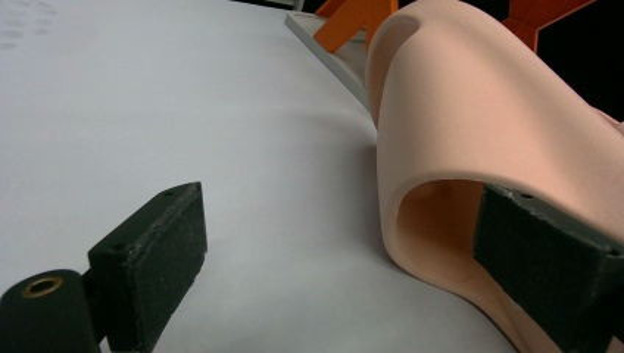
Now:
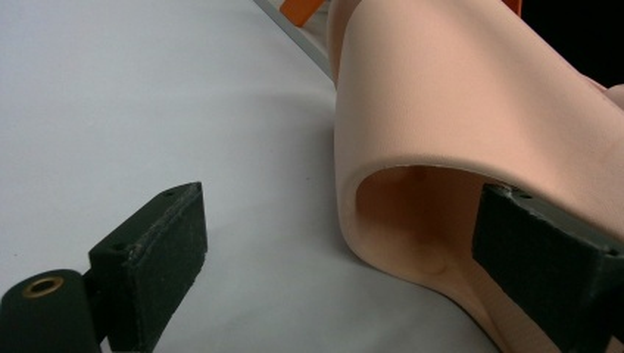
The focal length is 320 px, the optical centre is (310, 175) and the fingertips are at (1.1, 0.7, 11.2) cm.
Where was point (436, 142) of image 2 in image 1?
[475, 161]
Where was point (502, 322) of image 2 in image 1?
[521, 327]
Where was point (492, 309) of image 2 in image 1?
[512, 315]
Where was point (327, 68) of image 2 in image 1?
[358, 91]
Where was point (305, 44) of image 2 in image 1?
[336, 69]
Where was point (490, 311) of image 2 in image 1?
[511, 317]
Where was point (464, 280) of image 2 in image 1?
[486, 288]
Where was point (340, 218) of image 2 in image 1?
[381, 225]
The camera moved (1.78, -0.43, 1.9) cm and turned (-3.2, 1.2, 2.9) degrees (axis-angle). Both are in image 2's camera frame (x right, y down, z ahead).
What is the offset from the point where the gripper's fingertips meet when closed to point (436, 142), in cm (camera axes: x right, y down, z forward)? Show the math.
Same point in image 1: (475, 161)
Lens distortion: small
Without the rotation = (475, 161) rotated by (3.2, -1.2, -2.9) degrees = (466, 135)
Disparity in x = 466 − 436 = 30 px
Pixels from centre = 466 − 310 = 156 px
Depth = (focal length × move right − pixels from centre × move ahead) ÷ disparity = (320 × 1.78 − 156 × 1.9) ÷ 30 = (569.6 − 296.4) ÷ 30 = 273.2 ÷ 30 = 9.1 cm
Right of the camera = (x − centre x) × depth ÷ focal length = (436 − 310) × 9.1 ÷ 320 = 3.6 cm
Down from the camera = (y − centre y) × depth ÷ focal length = (142 − 175) × 9.1 ÷ 320 = -0.9 cm
From the fingertips = (right, down, depth) − fingertips = (3.6, -0.9, 9.1) − (1.1, 0.7, 11.2) = (2.5, -1.6, -2.1) cm
Is that point where the fingertips would close? no
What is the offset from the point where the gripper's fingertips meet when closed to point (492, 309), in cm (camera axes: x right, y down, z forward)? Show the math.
Same point in image 1: (512, 315)
Lens distortion: small
Without the rotation = (512, 315) rotated by (3.2, -1.2, -2.9) degrees = (505, 283)
Disparity in y = 283 − 309 = -26 px
Pixels from centre = 283 − 175 = 108 px
Depth = (focal length × move down − pixels from centre × move ahead) ÷ disparity = (320 × (-0.43) − 108 × 1.9) ÷ (-26) = (-137.6 − 205.2) ÷ (-26) = -342.8 ÷ (-26) = 13.2 cm
Right of the camera = (x − centre x) × depth ÷ focal length = (492 − 310) × 13.2 ÷ 320 = 7.5 cm
Down from the camera = (y − centre y) × depth ÷ focal length = (309 − 175) × 13.2 ÷ 320 = 5.5 cm
From the fingertips = (right, down, depth) − fingertips = (7.5, 5.5, 13.2) − (1.1, 0.7, 11.2) = (6.4, 4.8, 2.0) cm
Is that point where the fingertips would close? no
